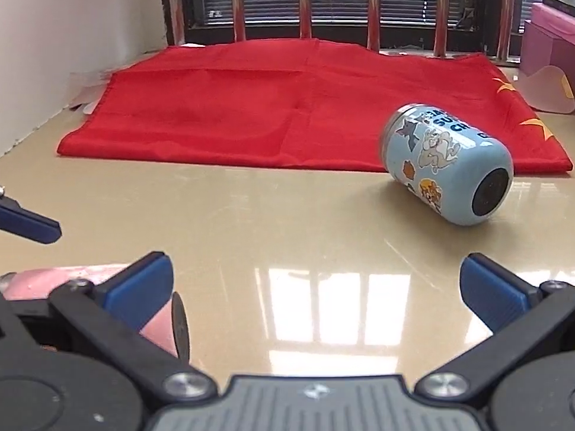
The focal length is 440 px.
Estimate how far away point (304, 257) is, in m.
0.344
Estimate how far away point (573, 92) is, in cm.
66.2
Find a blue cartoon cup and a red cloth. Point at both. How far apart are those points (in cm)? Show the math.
Blue cartoon cup: pixel (456, 169), depth ≈ 33.7 cm
Red cloth: pixel (255, 102), depth ≈ 57.5 cm
Difference in the image plane ≈ 20.9 cm
Depth difference = 57.5 - 33.7 = 23.8 cm
Total distance = sqrt(difference in the image plane^2 + depth difference^2) = sqrt(20.9^2 + 23.8^2) = 31.7 cm
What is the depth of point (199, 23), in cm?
88.1
